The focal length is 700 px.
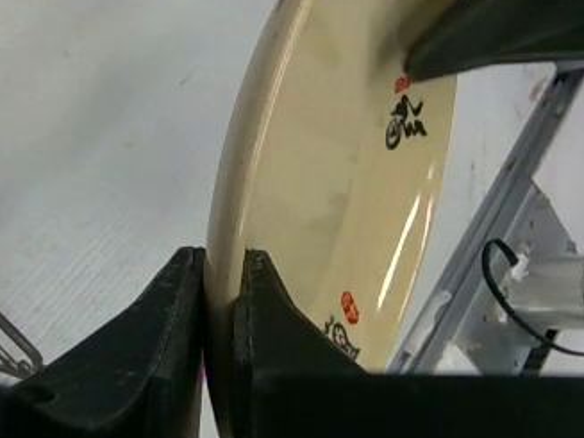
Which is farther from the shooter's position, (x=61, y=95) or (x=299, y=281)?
(x=61, y=95)

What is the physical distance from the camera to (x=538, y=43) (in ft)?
0.66

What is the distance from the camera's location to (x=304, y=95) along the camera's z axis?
0.542 ft

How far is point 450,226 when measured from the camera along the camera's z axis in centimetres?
61.9

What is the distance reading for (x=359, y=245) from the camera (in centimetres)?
21.6

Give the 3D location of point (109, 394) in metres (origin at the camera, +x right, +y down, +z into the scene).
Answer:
(-0.019, 0.018, 0.073)

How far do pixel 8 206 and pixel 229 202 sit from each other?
294mm

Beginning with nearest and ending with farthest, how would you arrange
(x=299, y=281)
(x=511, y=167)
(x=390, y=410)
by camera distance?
(x=390, y=410)
(x=299, y=281)
(x=511, y=167)

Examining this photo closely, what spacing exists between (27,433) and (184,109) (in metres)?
0.42

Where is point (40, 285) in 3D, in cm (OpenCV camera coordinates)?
(-13.8, 3.6, 37.7)

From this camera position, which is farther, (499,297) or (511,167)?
(511,167)

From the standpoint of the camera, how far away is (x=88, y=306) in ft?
1.29

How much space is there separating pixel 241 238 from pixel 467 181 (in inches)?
21.83

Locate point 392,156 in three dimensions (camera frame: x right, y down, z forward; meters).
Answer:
(0.031, -0.020, 0.222)

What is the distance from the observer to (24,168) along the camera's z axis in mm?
374

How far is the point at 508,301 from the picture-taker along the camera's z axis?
0.64m

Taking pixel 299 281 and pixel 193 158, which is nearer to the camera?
pixel 299 281

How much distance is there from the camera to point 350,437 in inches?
1.31

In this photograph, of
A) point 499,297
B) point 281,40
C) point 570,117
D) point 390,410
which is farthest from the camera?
point 570,117

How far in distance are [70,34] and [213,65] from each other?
0.334ft

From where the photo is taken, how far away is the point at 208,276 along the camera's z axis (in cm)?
11.8

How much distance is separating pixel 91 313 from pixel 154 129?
119 mm

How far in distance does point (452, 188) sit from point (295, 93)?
487mm
